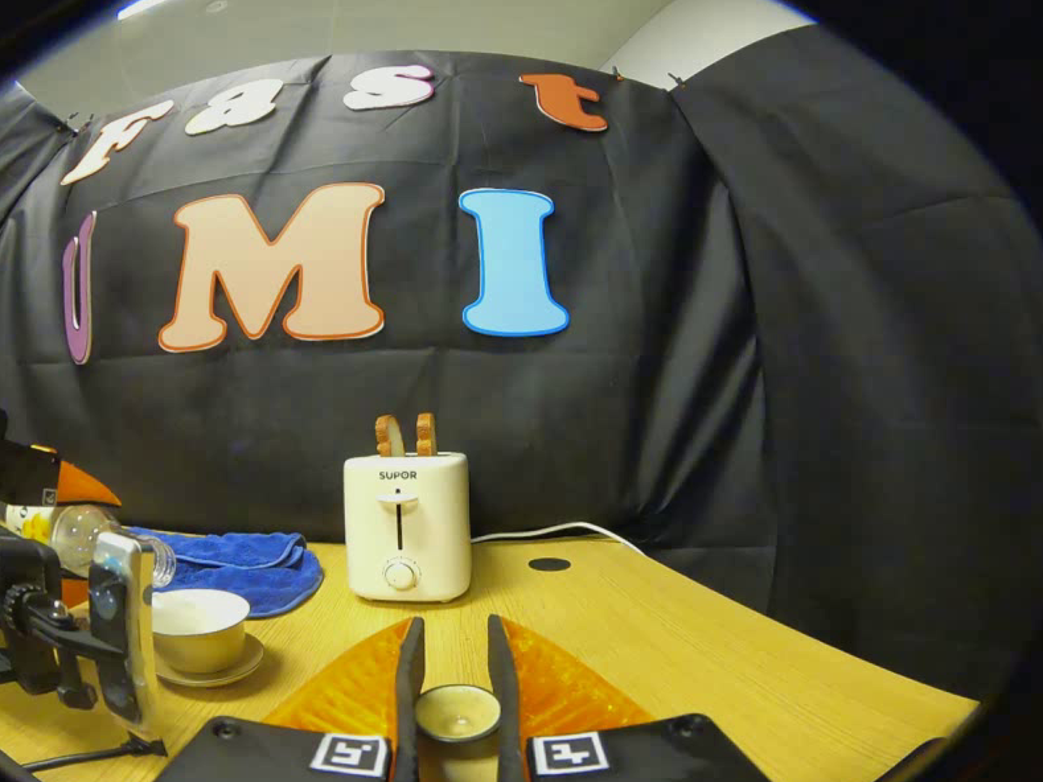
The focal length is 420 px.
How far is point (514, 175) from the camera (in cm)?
65.4
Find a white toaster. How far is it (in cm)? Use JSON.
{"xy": [403, 490], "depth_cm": 42.0}
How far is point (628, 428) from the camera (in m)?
0.661
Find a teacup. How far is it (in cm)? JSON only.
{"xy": [198, 612], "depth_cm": 24.6}
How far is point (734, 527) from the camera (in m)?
0.615
